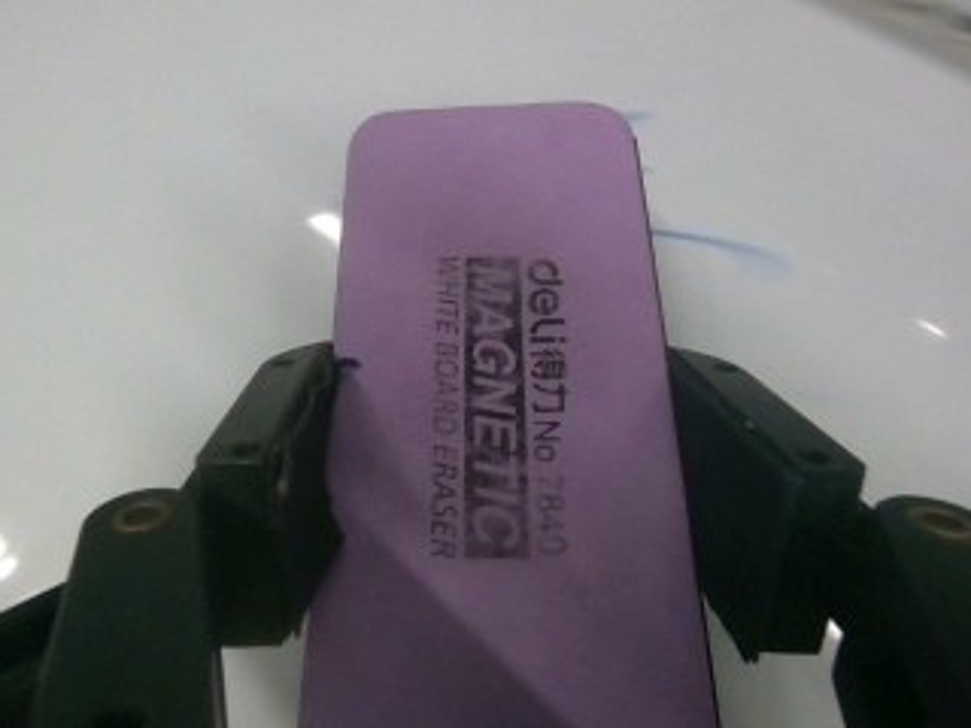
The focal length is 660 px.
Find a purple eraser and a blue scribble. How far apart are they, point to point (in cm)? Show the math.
Purple eraser: at (505, 614), depth ~ 7.5 cm
Blue scribble: at (744, 250), depth ~ 14.0 cm
Gap across the image ~ 7.9 cm
Depth gap = 14.0 - 7.5 = 6.5 cm
Straight-line distance = sqrt(gap across the image**2 + depth gap**2) = sqrt(7.9**2 + 6.5**2) = 10.2 cm
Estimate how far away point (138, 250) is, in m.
0.143
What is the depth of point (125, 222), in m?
0.146
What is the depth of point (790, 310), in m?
0.134
